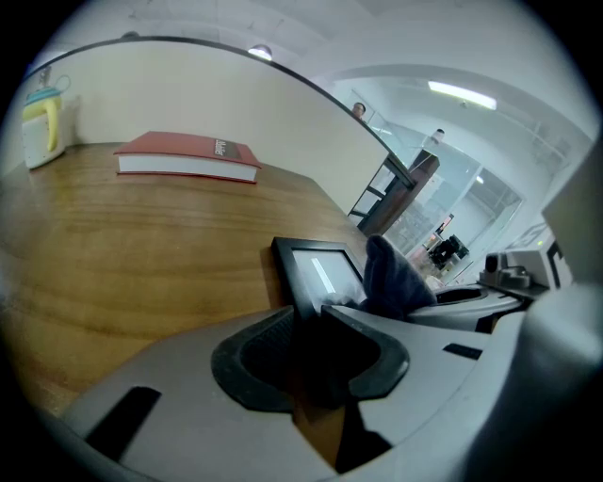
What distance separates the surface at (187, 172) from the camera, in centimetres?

Its depth is about 18.1 centimetres.

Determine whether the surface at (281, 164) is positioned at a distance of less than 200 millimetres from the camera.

no

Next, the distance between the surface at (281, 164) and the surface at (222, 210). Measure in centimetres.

Roughly 31.1 centimetres in a straight line.

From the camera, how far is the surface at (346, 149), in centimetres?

About 44.6 centimetres.

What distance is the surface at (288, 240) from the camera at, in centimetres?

15.7 centimetres, roughly.

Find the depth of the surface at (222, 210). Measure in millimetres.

168 millimetres or so.

